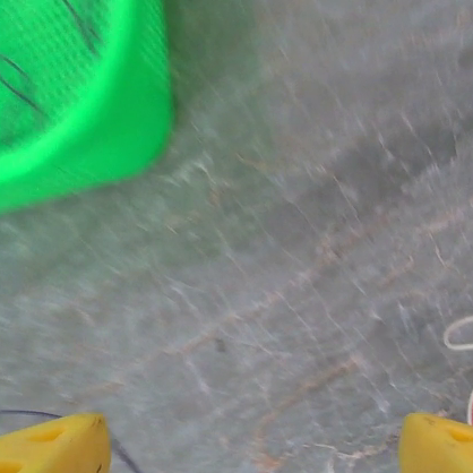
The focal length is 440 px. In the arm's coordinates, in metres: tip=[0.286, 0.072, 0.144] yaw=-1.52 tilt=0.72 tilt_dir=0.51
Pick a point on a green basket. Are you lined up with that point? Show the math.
Green basket: at (23, 102)
Where the gripper would land if it went straight down: (348, 386)
Error right in the image ≈ -0.208 m
Error up in the image ≈ 0.181 m
Image right, in the arm's axes = (cos(yaw), sin(yaw)) = (cos(-1.52), sin(-1.52)) = (0.051, -0.999)
Image up, in the arm's axes = (-sin(yaw), cos(yaw)) = (0.999, 0.051)
Move = error right · image right + error up · image up = -0.208 · (0.051, -0.999) + 0.181 · (0.999, 0.051) = (0.170, 0.217) m
Goal = tip + move = (0.286, 0.072) + (0.170, 0.217) = (0.456, 0.289) m
Length of the move = √(0.170² + 0.217²) = 0.276 m
Lined up (within 0.02 m)? 0.276 ≥ 0.02, so no
